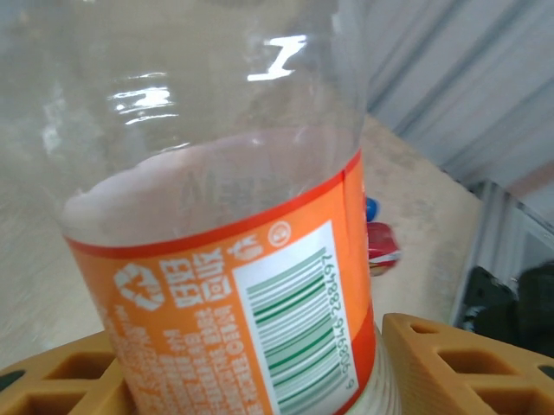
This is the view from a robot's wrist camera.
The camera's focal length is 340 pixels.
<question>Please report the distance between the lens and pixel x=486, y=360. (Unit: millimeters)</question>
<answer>68 millimeters</answer>
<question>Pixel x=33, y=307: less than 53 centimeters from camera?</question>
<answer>Yes</answer>
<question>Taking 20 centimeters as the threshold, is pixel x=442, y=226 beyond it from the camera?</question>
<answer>Yes</answer>
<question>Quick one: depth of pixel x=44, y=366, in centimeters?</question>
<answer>6.7 centimeters</answer>
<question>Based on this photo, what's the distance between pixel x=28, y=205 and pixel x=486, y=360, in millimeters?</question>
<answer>386 millimeters</answer>
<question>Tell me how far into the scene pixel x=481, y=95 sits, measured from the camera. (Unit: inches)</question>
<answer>21.4 inches</answer>
